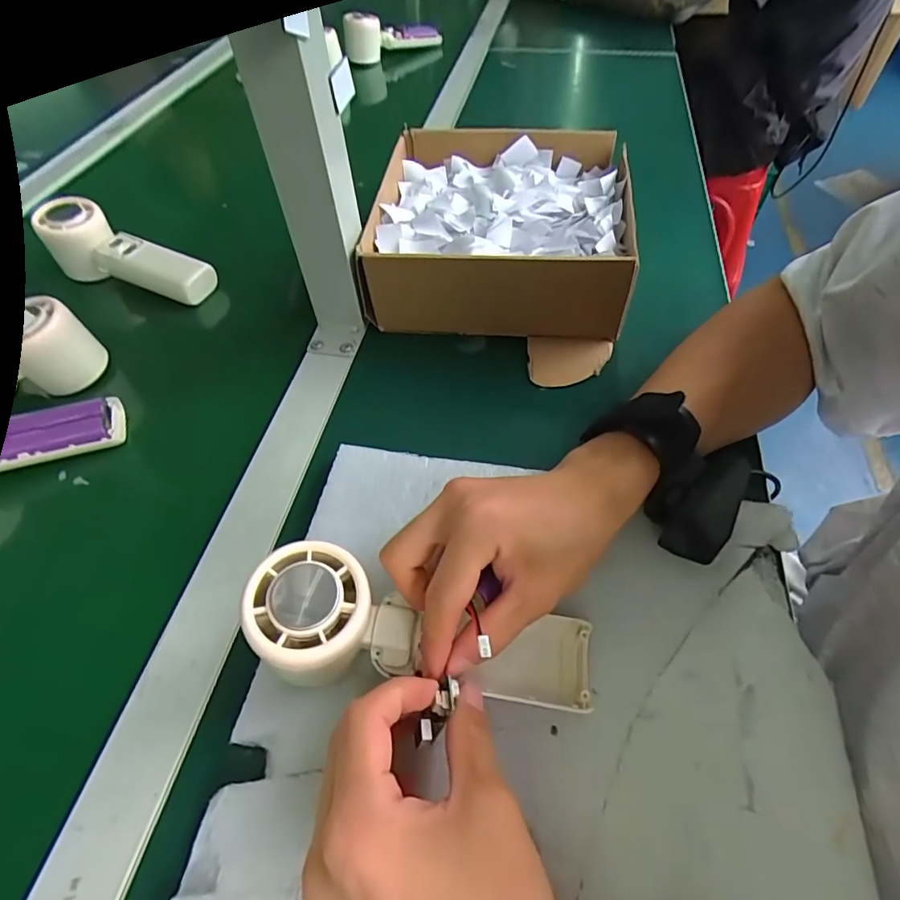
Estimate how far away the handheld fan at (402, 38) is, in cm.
85.3
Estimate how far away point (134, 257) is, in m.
0.438
